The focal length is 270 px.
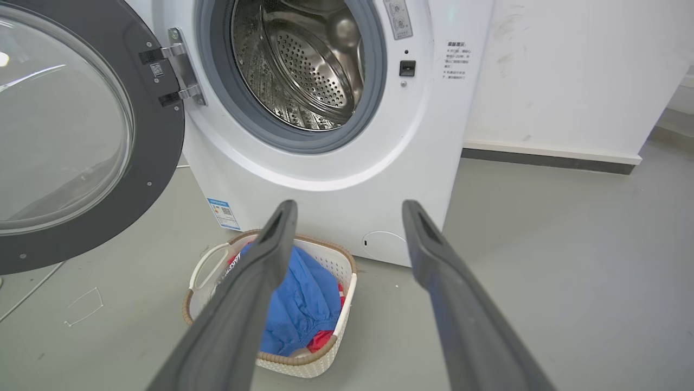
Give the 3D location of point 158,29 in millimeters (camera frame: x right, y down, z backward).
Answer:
(-333, -294, -467)

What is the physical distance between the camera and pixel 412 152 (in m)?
0.46

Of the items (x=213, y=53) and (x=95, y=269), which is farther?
(x=95, y=269)

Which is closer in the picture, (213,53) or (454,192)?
(213,53)

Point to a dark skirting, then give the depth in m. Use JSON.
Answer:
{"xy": [541, 157], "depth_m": 0.981}

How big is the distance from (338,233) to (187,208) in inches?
24.30

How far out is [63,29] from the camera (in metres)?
0.35

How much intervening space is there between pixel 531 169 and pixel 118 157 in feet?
3.99

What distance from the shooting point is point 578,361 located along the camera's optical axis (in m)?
0.50

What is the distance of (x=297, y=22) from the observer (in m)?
0.73

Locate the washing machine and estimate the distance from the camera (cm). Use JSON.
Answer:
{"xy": [347, 178], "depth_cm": 55.3}

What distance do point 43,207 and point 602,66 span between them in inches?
53.96

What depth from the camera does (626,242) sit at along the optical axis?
70.3 centimetres

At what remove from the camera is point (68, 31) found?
351 millimetres

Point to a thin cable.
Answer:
(27, 295)

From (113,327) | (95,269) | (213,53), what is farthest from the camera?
(95,269)

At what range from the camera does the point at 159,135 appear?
1.616 feet

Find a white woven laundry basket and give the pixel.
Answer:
(349, 288)

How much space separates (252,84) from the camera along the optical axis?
23.49 inches

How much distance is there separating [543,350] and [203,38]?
88.4 centimetres

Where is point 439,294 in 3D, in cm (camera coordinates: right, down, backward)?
(2.9, 3.1, -8.0)
